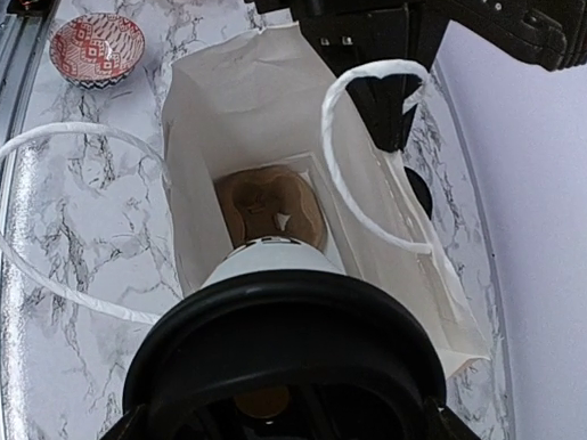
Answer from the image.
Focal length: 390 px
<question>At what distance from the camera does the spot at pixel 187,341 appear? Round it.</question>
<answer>About 3 in</answer>
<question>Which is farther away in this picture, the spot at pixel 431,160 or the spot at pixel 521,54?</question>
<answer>The spot at pixel 431,160</answer>
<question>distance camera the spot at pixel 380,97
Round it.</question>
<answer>About 7 in</answer>
